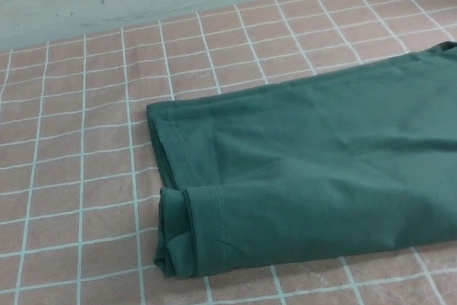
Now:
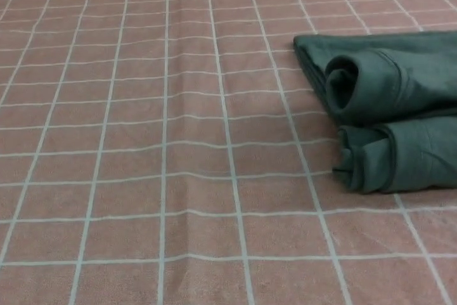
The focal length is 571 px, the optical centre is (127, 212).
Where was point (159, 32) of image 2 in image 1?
[120, 90]
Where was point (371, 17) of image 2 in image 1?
[317, 53]
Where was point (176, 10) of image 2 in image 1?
[133, 61]
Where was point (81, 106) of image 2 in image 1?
[57, 191]
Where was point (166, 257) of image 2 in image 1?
out of view
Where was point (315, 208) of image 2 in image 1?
[278, 290]
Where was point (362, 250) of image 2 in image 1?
out of view
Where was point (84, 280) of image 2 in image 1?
out of view
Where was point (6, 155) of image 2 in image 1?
out of view
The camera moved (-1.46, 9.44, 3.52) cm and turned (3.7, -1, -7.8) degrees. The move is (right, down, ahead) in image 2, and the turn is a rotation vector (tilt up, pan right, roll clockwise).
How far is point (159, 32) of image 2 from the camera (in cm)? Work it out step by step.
In image 1: (120, 90)
Lens distortion: small
With the camera's turn undone = (120, 90) rotated by (-3.7, 1, 7.8) degrees = (144, 129)
Parallax in y = 129 − 32 = 97 px
Pixels from centre = 129 − 212 = -83 px
Depth = (focal length × move down − pixels from centre × move ahead) ÷ parallax = (571 × 9.44 − (-83) × 3.52) ÷ 97 = (5390.24 − (-292.16)) ÷ 97 = 5682.4 ÷ 97 = 58.6 cm
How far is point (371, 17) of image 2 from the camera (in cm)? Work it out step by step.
In image 1: (317, 53)
Lens distortion: small
With the camera's turn undone = (317, 53) rotated by (-3.7, 1, 7.8) degrees = (343, 119)
Parallax in y = 119 − 17 = 102 px
Pixels from centre = 119 − 212 = -93 px
Depth = (focal length × move down − pixels from centre × move ahead) ÷ parallax = (571 × 9.44 − (-93) × 3.52) ÷ 102 = (5390.24 − (-327.36)) ÷ 102 = 5717.6 ÷ 102 = 56.1 cm
